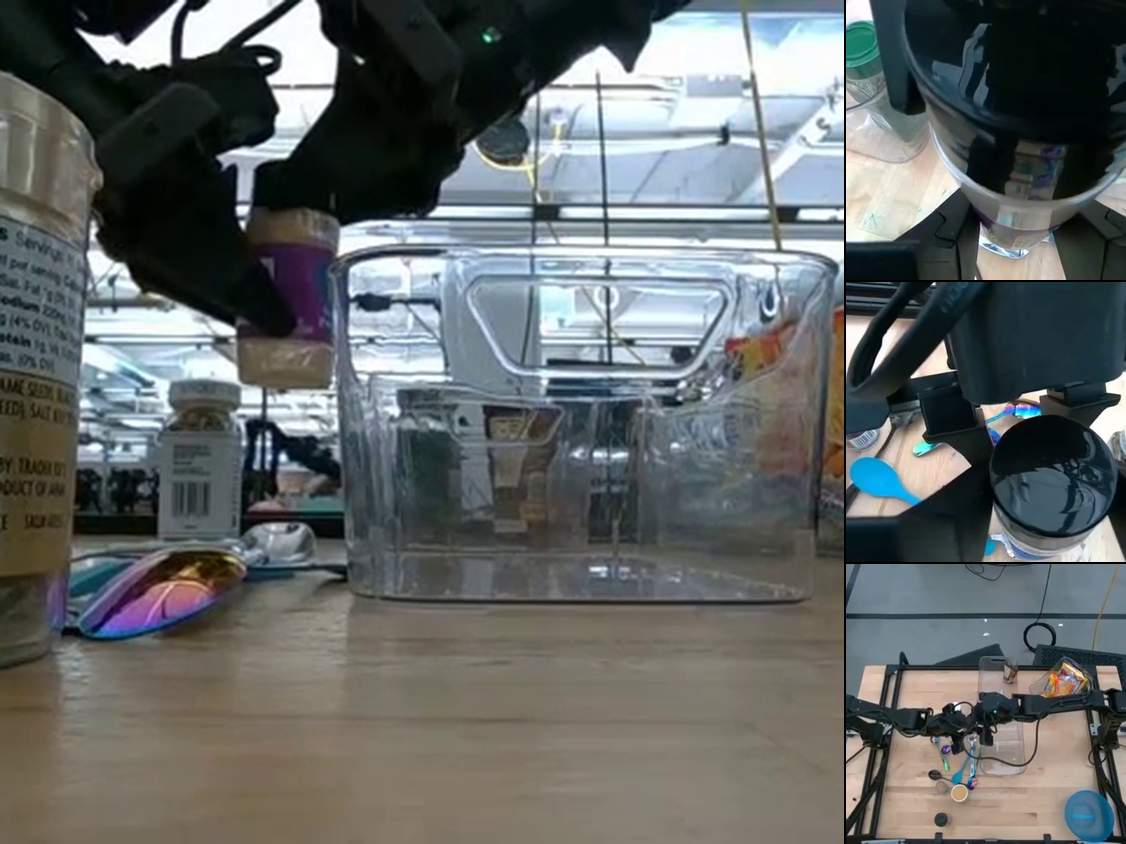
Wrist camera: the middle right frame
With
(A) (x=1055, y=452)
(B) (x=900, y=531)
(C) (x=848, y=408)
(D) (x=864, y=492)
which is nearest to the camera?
(B) (x=900, y=531)

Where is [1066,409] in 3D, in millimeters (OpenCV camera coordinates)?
(41, -6, 123)

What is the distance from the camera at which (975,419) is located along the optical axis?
0.399ft

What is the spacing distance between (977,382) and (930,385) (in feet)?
0.209

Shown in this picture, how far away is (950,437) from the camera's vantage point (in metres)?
0.121

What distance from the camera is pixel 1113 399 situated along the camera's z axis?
0.402 ft

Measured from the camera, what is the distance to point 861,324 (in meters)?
0.458

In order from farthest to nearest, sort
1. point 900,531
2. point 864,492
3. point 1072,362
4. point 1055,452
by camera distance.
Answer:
point 864,492, point 1055,452, point 1072,362, point 900,531

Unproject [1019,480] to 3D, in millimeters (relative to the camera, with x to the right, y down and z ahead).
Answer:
(11, 19, 81)

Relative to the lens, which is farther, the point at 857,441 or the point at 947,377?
the point at 857,441

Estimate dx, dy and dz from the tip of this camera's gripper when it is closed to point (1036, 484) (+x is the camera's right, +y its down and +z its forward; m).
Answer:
(-0.010, 0.001, -0.026)

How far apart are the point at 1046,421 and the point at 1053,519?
3.6 centimetres

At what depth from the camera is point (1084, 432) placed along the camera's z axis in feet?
0.291

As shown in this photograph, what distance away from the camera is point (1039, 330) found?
0.061m

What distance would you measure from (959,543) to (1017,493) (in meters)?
0.024

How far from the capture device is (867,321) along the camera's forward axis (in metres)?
0.462

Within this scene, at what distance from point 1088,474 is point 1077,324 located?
0.155ft

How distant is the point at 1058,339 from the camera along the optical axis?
0.202ft

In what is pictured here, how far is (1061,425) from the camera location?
0.092 m

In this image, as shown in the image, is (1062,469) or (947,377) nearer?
(1062,469)

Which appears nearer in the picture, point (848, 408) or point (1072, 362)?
point (1072, 362)

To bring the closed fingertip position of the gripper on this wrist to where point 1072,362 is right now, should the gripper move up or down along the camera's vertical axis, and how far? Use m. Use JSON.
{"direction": "up", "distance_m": 0.035}

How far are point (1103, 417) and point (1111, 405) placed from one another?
226 mm

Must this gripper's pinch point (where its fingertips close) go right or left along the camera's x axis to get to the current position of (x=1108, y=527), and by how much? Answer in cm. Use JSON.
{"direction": "right", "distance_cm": 10.5}

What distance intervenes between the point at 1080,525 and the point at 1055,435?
0.104 feet

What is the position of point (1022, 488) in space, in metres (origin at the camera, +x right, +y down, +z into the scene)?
(0.012, 0.021, 0.080)

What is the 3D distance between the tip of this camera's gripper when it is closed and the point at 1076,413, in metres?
0.033
